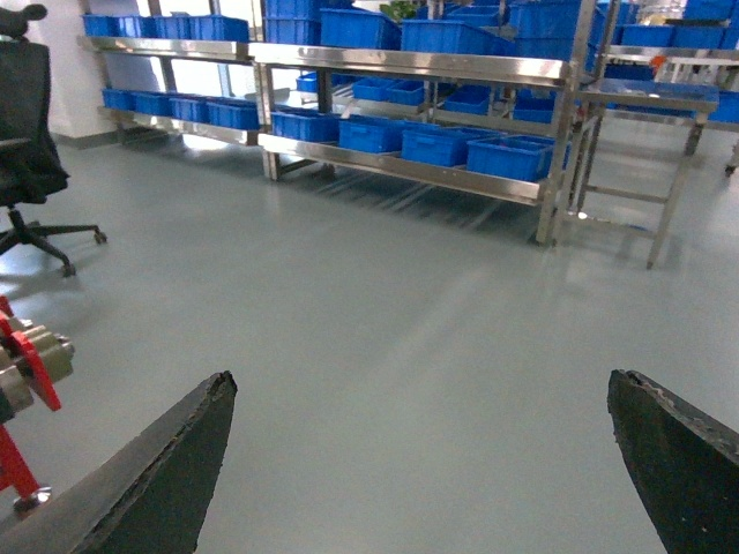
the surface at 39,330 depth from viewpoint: 520 mm.
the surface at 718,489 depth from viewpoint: 74 mm.
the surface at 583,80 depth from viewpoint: 2278 mm.
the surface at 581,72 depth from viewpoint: 2047 mm.
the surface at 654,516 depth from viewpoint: 89 mm.
